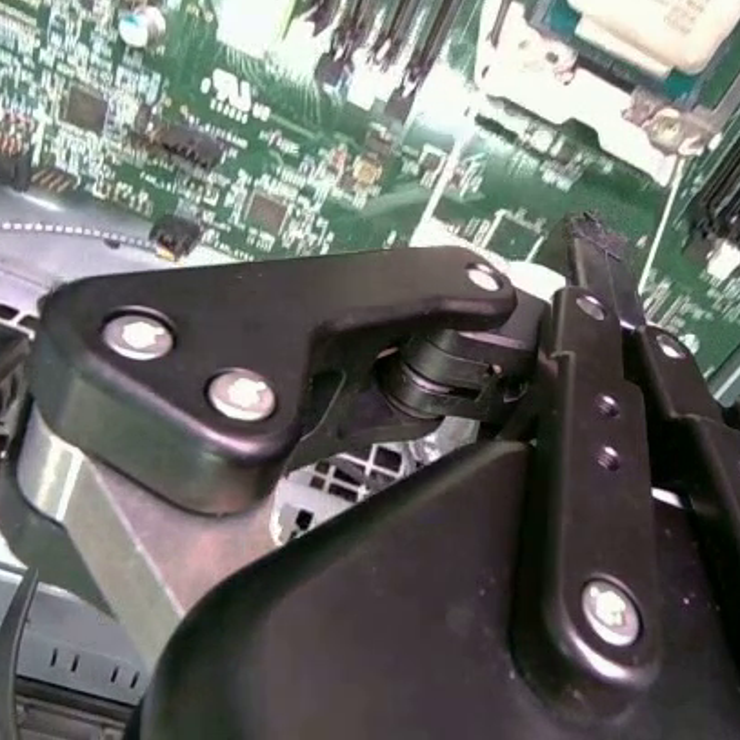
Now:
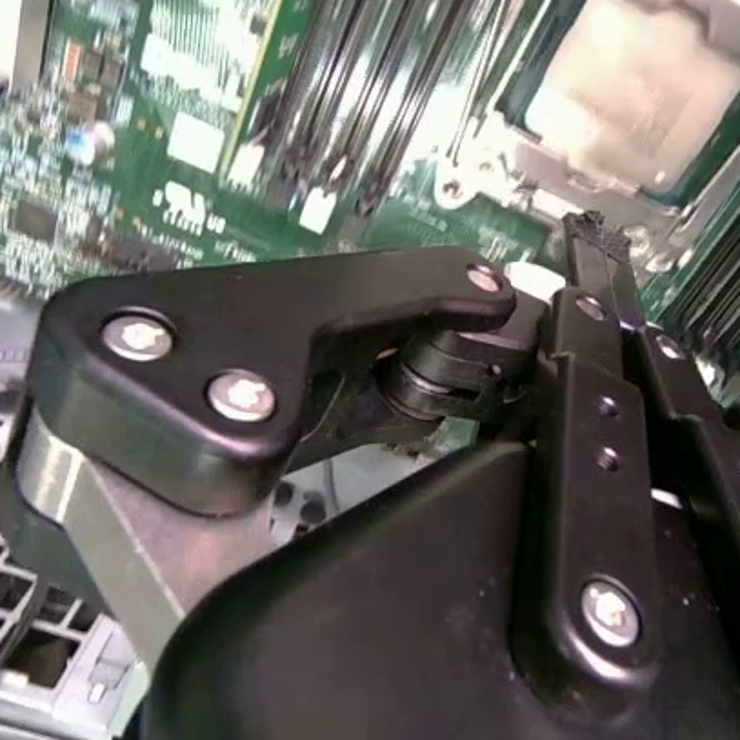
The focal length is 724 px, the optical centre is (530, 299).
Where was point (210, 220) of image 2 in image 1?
[255, 108]
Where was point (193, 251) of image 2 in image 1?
[238, 141]
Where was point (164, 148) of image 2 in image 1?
[213, 33]
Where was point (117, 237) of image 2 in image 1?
[165, 125]
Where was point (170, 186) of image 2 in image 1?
[217, 73]
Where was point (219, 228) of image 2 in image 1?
[264, 116]
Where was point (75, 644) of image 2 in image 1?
hidden
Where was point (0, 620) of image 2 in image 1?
hidden
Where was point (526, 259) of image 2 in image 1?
[561, 145]
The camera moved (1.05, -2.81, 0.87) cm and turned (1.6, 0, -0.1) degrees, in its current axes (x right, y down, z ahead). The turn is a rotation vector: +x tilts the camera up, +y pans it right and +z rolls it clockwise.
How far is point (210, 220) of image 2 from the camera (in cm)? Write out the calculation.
Match in image 1: (255, 108)
Lens distortion: small
Corrected for the turn = (255, 108) rotated by (-1.6, 0, 0.1) degrees = (257, 129)
Shift in y = 129 − 220 = -91 px
Pixels from centre = 129 − 299 = -170 px
Depth = (focal length × move down − pixels from centre × move ahead) ÷ shift = (724 × (-2.81) − (-170) × 0.87) ÷ (-91) = (-2034.44 − (-147.9)) ÷ (-91) = -1886.54 ÷ (-91) = 20.7 cm
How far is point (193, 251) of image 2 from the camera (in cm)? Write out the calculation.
Match in image 1: (238, 141)
Lens distortion: small
Corrected for the turn = (238, 141) rotated by (-1.6, 0, 0.1) degrees = (240, 162)
Shift in y = 162 − 251 = -89 px
Pixels from centre = 162 − 299 = -137 px
Depth = (focal length × move down − pixels from centre × move ahead) ÷ shift = (724 × (-2.81) − (-137) × 0.87) ÷ (-89) = (-2034.44 − (-119.19)) ÷ (-89) = -1915.25 ÷ (-89) = 21.5 cm
